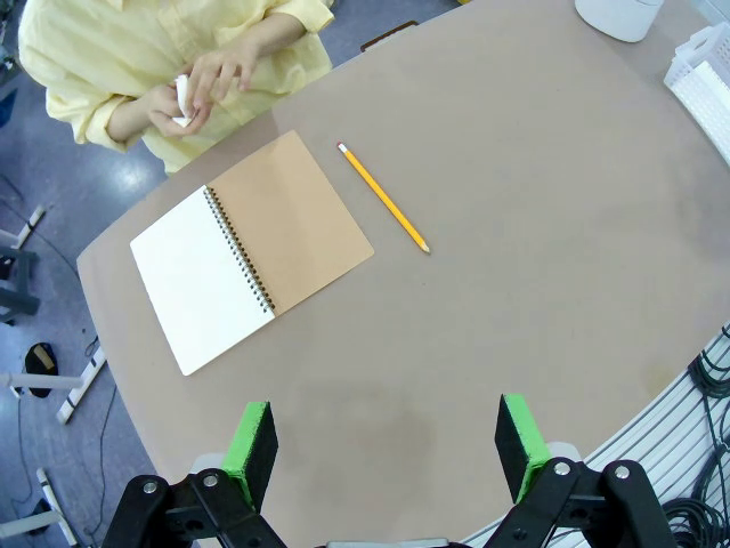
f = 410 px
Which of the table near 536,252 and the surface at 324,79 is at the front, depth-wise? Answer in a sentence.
Comparing the table near 536,252 with the surface at 324,79, the nearer to the camera is the table near 536,252.
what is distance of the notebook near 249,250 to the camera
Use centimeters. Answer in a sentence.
From the lens, the notebook near 249,250 is about 49.7 centimeters away.
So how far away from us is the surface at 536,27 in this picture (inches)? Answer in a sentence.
From where the picture was taken, the surface at 536,27 is about 19.8 inches away.
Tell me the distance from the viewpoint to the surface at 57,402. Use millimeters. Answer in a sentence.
Looking through the camera, the surface at 57,402 is about 1511 millimeters away.
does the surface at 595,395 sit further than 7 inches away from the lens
yes
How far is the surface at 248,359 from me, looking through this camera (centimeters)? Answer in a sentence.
Measured from the camera, the surface at 248,359 is 47.3 centimeters away.
